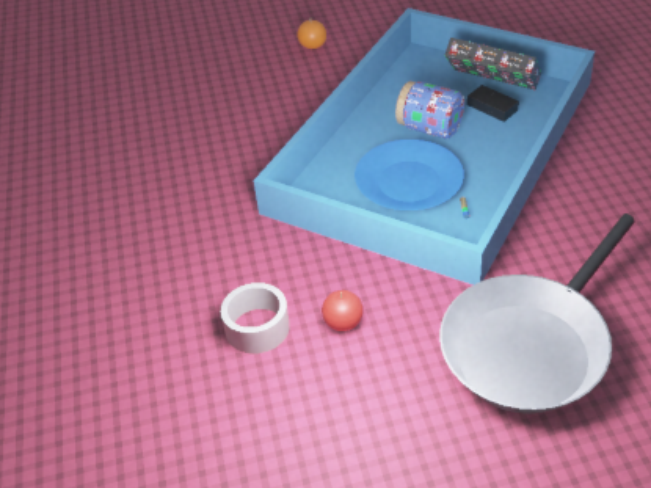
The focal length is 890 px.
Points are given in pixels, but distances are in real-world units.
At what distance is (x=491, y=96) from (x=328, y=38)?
417mm

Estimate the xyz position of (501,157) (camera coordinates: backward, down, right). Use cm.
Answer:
(-158.1, -15.5, 31.6)

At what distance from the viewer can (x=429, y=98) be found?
5.185 ft

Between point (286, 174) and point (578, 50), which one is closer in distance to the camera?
point (286, 174)

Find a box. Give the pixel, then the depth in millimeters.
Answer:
(493, 63), 1667 millimeters

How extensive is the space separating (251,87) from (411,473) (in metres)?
0.918

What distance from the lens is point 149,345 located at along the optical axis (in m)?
1.340

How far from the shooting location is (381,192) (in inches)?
60.25

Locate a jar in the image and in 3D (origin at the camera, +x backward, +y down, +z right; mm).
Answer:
[430,109], at (-1576, -241, 188)

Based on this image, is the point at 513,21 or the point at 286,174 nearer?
the point at 286,174

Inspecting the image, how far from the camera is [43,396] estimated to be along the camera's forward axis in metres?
1.292

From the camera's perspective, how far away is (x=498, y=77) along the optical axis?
5.656 ft

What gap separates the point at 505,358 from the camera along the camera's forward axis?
1.265 metres

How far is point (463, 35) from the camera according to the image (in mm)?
1788

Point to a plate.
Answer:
(408, 174)

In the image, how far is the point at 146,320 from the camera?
137.5 centimetres

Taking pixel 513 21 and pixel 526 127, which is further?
pixel 513 21

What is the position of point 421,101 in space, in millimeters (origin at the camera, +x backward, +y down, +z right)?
(-1584, -256, 172)

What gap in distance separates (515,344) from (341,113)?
1.960 feet

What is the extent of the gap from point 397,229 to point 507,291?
0.193 meters
